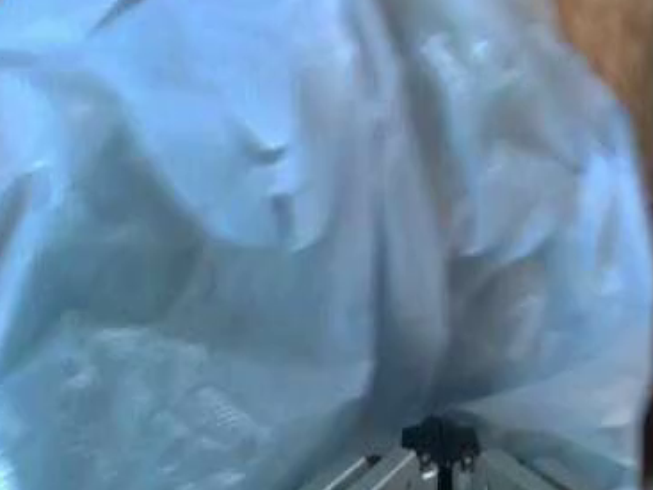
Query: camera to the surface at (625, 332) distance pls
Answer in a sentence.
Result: The distance from the camera to the surface at (625, 332) is 18.6 cm.
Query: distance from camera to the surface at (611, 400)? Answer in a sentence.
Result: Looking through the camera, the surface at (611, 400) is about 18.7 cm away.
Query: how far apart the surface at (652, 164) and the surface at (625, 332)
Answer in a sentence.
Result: The Euclidean distance from the surface at (652, 164) to the surface at (625, 332) measures 59.4 cm.
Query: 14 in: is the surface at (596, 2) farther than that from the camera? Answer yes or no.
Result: yes
